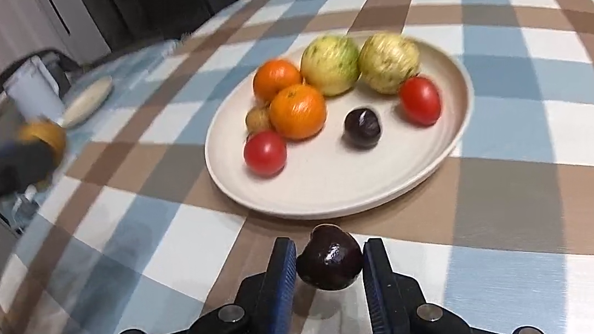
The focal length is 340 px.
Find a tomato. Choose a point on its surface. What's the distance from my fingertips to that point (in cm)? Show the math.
Where the fingertips would meet: pixel (330, 260), depth ≈ 12.9 cm
Tomato: pixel (420, 94), depth ≈ 22.5 cm
Forward = object depth − fingertip depth = 22.5 − 12.9 = 9.6 cm
Right of the fingertips ≈ 6.3 cm
Down from the fingertips ≈ -8.7 cm
Distance = √(forward² + right² + down²) = √(9.6² + 6.3² + (-8.7)²) = 14.4 cm
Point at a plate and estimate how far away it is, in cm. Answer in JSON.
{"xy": [328, 178], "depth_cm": 23.0}
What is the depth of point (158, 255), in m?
0.23
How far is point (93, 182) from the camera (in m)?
0.33
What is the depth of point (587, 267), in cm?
13.8
